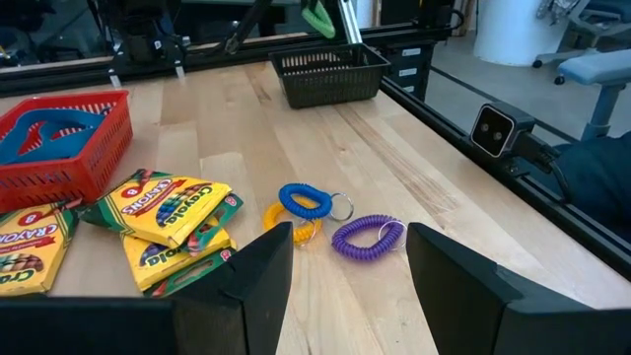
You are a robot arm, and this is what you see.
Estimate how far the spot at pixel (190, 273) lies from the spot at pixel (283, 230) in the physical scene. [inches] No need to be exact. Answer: Approx. 7 inches
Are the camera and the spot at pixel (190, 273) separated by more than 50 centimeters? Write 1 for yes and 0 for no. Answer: 0
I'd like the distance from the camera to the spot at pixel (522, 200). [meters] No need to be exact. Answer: Approx. 0.29 meters
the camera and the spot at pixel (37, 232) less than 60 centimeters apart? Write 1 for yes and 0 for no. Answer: 1
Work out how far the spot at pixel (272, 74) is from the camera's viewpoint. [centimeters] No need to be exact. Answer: Approx. 54 centimeters
